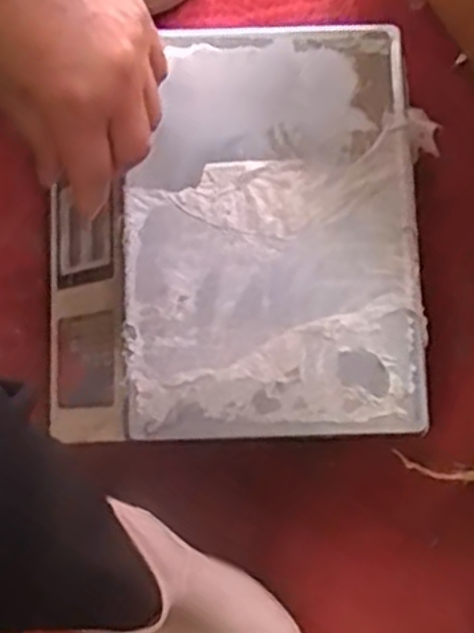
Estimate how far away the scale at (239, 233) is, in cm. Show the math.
Edges: (239, 26), (237, 440)
Physical size ≈ 34.6 cm
Size in the image = √((239 - 237)² + (440 - 26)²) = 414 px
Focal length ≈ 850 px
Depth = focal length × physical size / size in the image = 850 × 34.6 / 414 = 71.0 cm
